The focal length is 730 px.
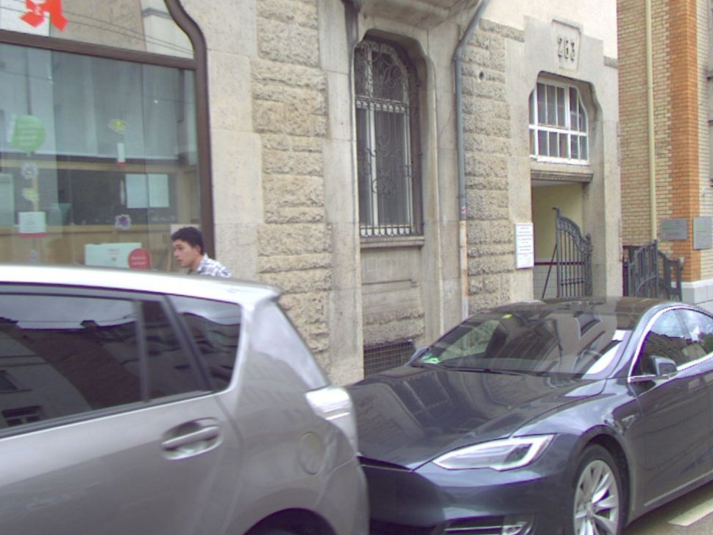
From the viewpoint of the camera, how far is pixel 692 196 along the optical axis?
14.9 m

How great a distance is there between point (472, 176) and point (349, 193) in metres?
2.23

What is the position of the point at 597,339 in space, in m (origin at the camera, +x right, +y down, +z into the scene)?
(2.22, 0.65, 7.09)

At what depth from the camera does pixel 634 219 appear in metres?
15.7

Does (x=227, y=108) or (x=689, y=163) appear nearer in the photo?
(x=227, y=108)

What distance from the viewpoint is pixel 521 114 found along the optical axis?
10.4m

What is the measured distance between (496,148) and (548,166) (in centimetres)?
166

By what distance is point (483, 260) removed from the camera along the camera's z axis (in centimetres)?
963

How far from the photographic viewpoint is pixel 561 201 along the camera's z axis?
42.2 feet

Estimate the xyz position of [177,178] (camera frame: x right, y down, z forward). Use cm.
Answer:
(-169, -80, 674)

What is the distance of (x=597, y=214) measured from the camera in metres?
12.4

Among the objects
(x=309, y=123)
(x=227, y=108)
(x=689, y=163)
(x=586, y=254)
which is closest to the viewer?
(x=227, y=108)

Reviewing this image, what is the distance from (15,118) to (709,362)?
18.0ft

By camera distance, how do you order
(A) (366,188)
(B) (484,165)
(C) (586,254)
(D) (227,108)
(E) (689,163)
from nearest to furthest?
(D) (227,108), (A) (366,188), (B) (484,165), (C) (586,254), (E) (689,163)

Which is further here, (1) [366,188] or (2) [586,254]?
(2) [586,254]

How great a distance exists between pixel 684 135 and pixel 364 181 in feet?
29.8

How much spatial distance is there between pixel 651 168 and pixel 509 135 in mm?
6449

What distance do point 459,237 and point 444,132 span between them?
126 centimetres

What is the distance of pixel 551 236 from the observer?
42.8ft

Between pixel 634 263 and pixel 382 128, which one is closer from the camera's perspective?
pixel 382 128

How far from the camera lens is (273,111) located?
706 centimetres

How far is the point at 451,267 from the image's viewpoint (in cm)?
919

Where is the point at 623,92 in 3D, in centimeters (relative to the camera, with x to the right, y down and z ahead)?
(540, -345, 1565)
